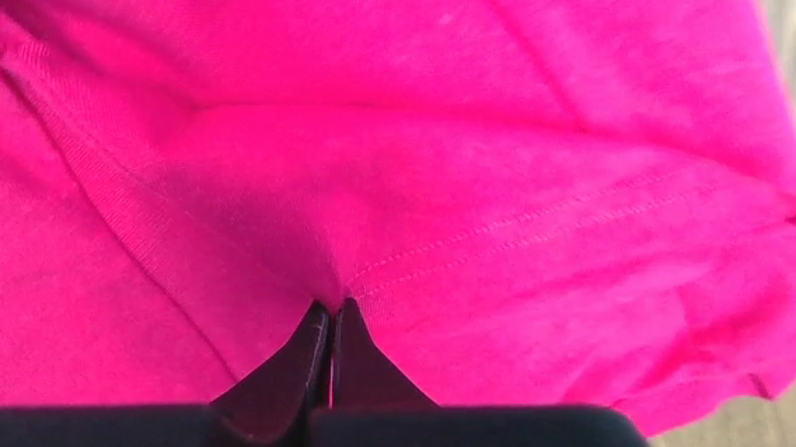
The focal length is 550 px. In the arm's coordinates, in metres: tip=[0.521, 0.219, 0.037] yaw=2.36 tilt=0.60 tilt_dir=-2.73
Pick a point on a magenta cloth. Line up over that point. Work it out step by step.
Magenta cloth: at (491, 119)
Going straight down, the gripper lands at: (330, 303)
Offset right in the picture ≈ 0.048 m
Offset up in the picture ≈ 0.049 m
Picture right, in the arm's axes = (cos(yaw), sin(yaw)) = (cos(2.36), sin(2.36)) = (-0.710, 0.704)
Picture up, in the arm's axes = (-sin(yaw), cos(yaw)) = (-0.704, -0.710)
Move = offset right × picture right + offset up × picture up = 0.048 × (-0.710, 0.704) + 0.049 × (-0.704, -0.710) = (-0.069, -0.001) m
New position = tip + move = (0.521, 0.219) + (-0.069, -0.001) = (0.452, 0.218) m
Distance to move = √((-0.069)² + (-0.001)²) = 0.069 m
Lined up to begin with (within 0.02 m)? 0.069 ≥ 0.02, so no
